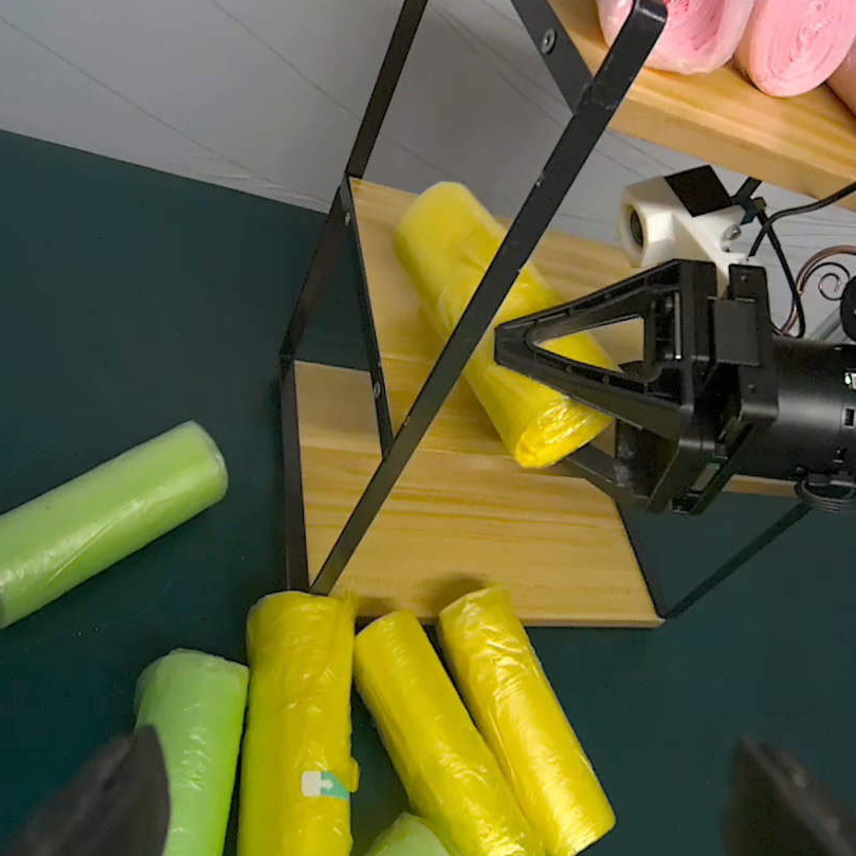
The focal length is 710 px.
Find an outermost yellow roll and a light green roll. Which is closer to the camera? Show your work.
Outermost yellow roll: at (485, 641), depth: about 42.2 cm
Light green roll: at (40, 548), depth: about 36.4 cm
Depths: 36.4 < 42.2
Answer: light green roll
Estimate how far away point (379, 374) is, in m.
0.35
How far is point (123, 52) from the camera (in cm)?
59.1
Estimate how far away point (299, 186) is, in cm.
69.8
